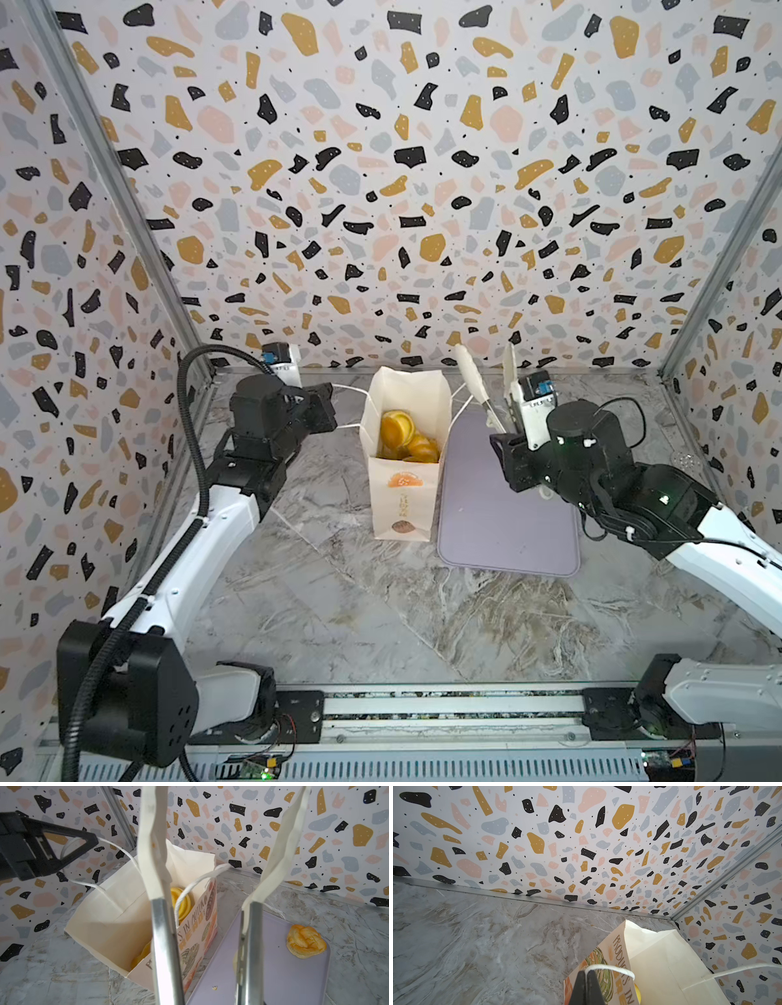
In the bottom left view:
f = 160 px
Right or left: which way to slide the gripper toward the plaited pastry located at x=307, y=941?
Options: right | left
right

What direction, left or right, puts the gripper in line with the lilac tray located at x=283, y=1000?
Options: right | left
right

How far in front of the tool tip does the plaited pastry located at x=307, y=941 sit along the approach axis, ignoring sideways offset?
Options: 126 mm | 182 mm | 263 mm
263 mm

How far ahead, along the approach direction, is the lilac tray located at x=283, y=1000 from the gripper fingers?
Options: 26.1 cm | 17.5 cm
17.5 cm

